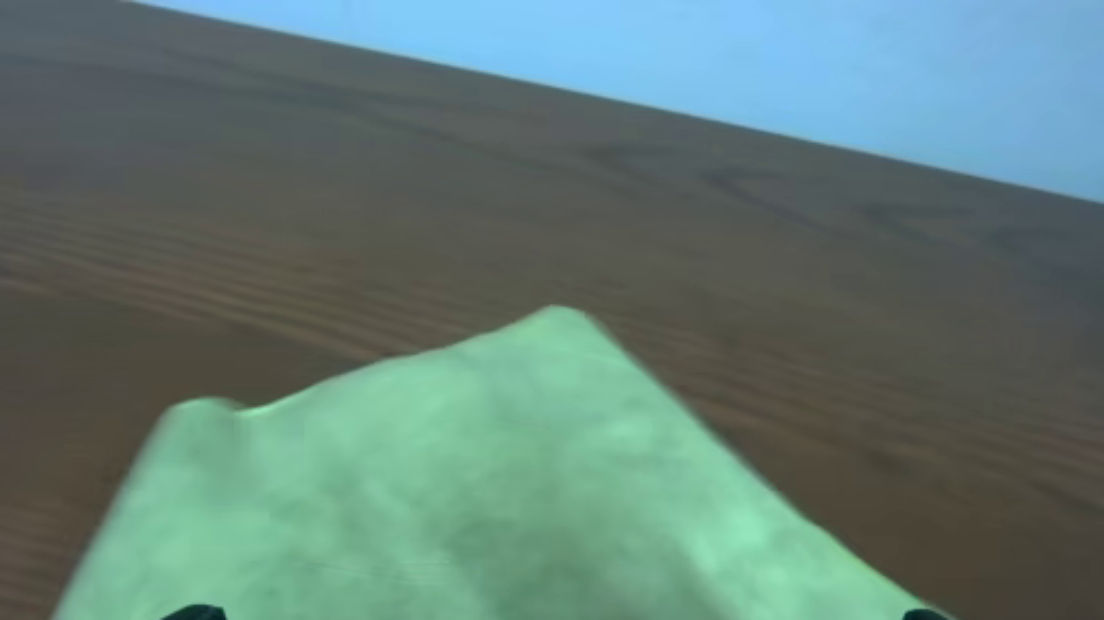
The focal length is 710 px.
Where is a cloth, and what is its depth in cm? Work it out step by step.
Pixel: (542, 605)
Opposite edges: (93, 545), (847, 550)
Span in the image = √((847 - 93)² + (550 - 545)²) = 754 px
Physical span ≈ 27.5 cm
Distance = focal length × physical span / span in the image = 710 × 27.5 / 754 = 25.9 cm
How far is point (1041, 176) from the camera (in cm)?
57.5
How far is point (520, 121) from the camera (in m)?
0.517
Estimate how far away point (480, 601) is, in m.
0.241
